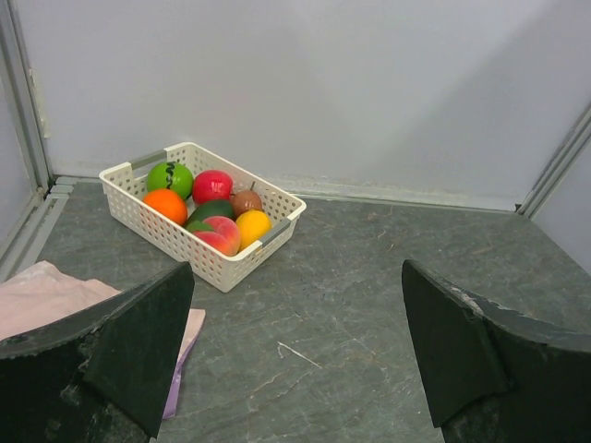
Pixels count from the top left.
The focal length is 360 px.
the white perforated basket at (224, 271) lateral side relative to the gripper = left
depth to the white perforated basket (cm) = 52
